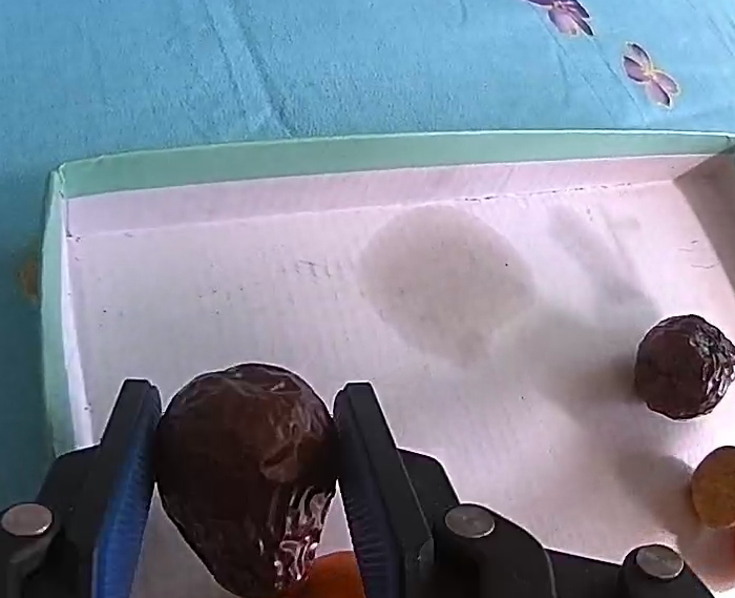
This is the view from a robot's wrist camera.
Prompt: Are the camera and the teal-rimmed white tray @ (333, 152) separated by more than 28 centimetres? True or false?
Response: false

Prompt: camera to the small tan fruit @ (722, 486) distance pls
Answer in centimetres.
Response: 18.3 centimetres

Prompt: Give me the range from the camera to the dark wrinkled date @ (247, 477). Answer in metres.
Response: 0.103 metres

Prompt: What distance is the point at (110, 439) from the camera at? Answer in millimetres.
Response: 96 millimetres

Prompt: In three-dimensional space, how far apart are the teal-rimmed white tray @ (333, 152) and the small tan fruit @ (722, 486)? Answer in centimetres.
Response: 16.3 centimetres

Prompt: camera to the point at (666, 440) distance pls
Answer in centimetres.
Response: 20.6 centimetres

